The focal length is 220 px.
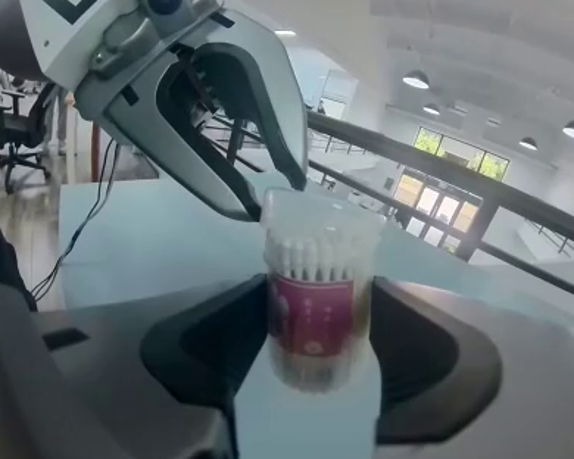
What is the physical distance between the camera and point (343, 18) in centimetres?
304.7

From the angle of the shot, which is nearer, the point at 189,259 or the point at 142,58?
the point at 142,58

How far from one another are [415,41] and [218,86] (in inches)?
230.71

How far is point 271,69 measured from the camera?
0.300ft

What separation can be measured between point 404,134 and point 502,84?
298.7 cm

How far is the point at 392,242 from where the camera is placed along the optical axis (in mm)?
666

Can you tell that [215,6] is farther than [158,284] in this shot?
No

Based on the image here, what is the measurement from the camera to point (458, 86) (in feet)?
12.472

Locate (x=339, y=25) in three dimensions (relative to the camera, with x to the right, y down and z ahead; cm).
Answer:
(94.4, -408.3, 318.0)

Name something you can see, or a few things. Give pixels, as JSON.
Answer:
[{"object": "clear cotton swab container", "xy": [318, 297]}, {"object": "clear lid", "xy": [293, 209]}]

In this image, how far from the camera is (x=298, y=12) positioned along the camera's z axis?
2673mm

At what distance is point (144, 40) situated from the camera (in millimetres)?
78

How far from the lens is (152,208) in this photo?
483mm

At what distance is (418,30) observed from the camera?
2.852 meters

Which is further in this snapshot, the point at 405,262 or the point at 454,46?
the point at 454,46

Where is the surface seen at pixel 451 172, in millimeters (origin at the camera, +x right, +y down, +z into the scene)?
(579, -175, 636)

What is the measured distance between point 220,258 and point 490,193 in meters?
0.830

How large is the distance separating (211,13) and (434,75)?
6537 millimetres
